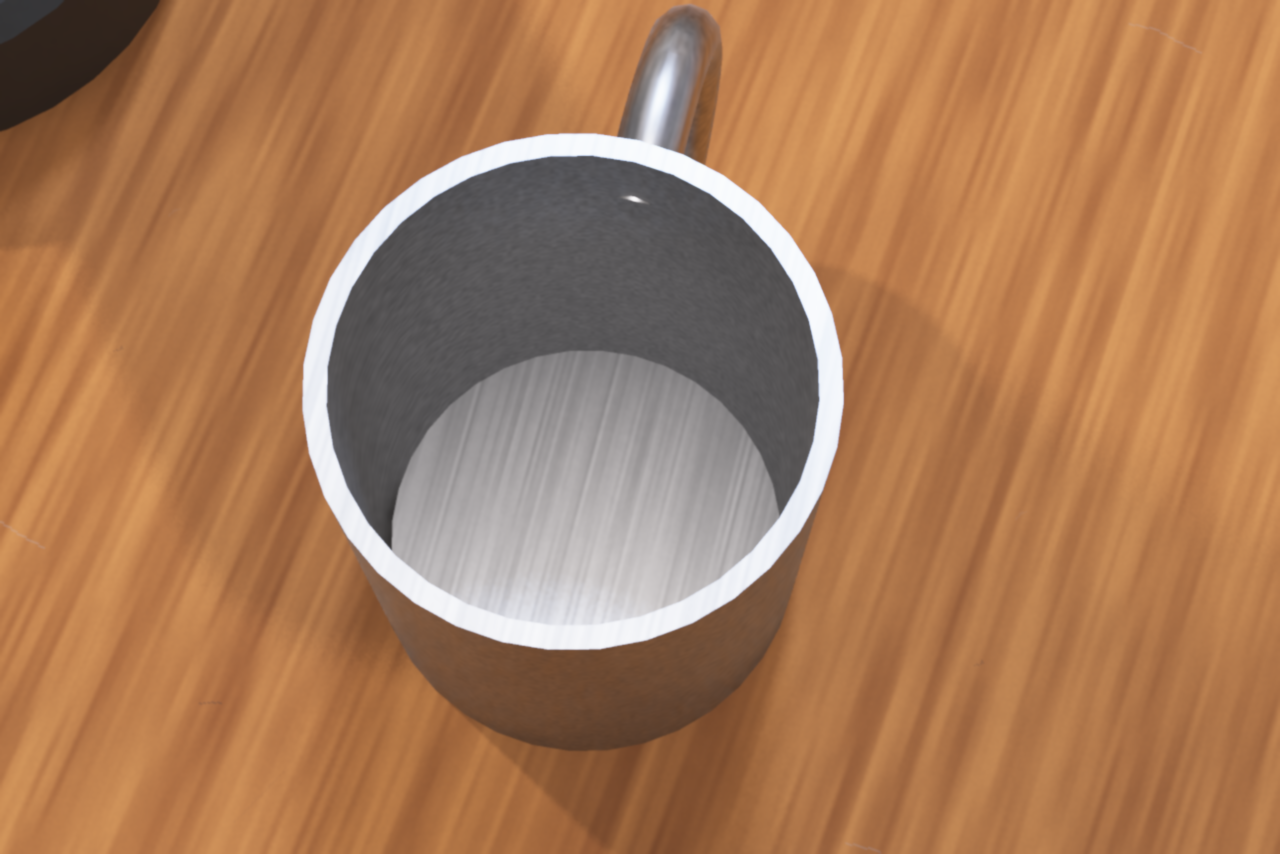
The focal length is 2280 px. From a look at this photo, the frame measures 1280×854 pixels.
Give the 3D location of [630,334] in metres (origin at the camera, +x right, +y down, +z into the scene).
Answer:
(-0.002, -0.015, 0.373)

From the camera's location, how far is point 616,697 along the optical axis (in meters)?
0.322

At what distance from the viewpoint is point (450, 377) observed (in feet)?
1.211

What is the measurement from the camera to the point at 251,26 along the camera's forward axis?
0.405 metres

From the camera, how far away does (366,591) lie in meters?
0.376

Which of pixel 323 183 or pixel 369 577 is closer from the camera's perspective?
pixel 369 577

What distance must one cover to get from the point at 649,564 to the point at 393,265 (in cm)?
8.5

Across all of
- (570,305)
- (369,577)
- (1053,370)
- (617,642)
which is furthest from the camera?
(1053,370)

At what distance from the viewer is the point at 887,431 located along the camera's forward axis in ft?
1.260

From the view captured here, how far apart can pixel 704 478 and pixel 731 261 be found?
0.066 meters

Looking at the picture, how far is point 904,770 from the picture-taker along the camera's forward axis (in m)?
0.368

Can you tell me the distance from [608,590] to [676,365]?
39 millimetres

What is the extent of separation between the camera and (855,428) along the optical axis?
384 millimetres

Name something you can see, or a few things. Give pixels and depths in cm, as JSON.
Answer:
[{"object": "mug", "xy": [580, 417], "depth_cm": 38.0}]

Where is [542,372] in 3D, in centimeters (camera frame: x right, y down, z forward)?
(-1.6, -0.9, 38.3)

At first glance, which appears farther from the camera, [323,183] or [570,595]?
[323,183]

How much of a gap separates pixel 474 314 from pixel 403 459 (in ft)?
0.110

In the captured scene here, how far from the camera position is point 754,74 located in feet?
1.320
